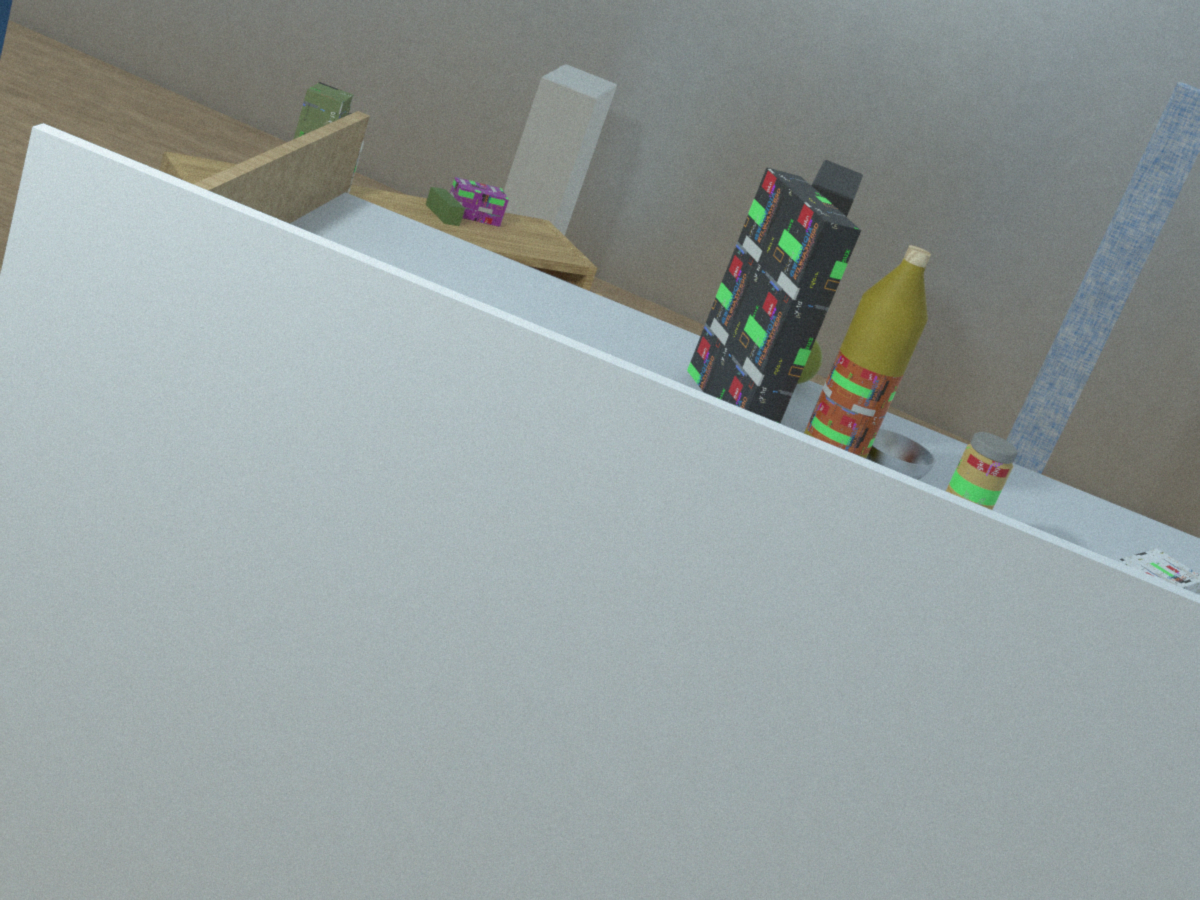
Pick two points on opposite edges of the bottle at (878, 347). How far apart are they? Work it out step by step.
Actual size ≈ 8.6 cm
Opposite edges: (846, 333), (908, 360)
Apparent size = √((908 - 846)² + (360 - 333)²) = 68 px
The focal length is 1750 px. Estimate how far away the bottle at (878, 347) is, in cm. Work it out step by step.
Depth = focal length · actual size / apparent size = 1750 · 8.6 / 68 = 221.3 cm
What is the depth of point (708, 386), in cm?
238.8
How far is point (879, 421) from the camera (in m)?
2.256
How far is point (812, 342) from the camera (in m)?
2.256
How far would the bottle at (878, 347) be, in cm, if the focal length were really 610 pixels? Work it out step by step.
Depth = focal length · actual size / apparent size = 610 · 8.6 / 68 = 77.1 cm
